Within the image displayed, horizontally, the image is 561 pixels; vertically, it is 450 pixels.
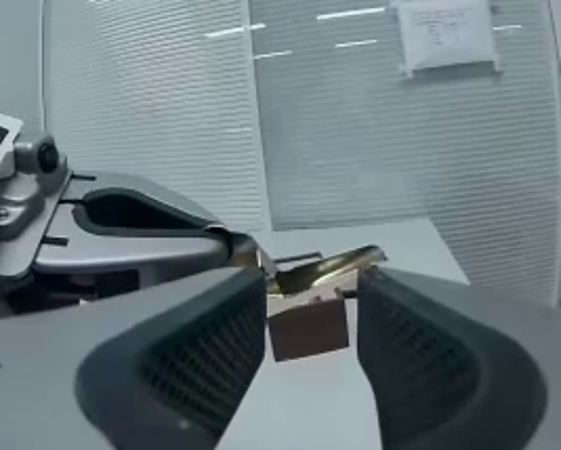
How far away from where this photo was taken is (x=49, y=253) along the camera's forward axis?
147 mm

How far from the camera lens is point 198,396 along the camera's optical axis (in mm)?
85

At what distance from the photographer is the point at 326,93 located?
96.7cm

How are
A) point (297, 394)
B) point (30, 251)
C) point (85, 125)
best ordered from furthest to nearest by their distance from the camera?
1. point (85, 125)
2. point (297, 394)
3. point (30, 251)

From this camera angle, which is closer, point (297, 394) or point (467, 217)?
point (297, 394)

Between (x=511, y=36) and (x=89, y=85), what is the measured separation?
1.672 m

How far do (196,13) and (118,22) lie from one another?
0.380m

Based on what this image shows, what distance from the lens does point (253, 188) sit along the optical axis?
1.129m

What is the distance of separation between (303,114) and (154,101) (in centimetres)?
58.9

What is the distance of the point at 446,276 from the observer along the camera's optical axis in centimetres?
67.4

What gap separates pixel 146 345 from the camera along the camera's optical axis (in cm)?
6.4

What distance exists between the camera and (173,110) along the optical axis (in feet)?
3.654

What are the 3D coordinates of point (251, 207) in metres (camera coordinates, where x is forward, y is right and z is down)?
(1.154, -0.105, -0.061)

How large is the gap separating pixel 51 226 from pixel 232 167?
0.988 m

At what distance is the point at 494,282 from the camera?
1063 mm

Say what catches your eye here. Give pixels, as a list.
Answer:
- metal strip (328,268)

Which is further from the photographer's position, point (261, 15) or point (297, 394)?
point (261, 15)

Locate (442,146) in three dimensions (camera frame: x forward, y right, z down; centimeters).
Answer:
(94.1, 53.0, -23.3)
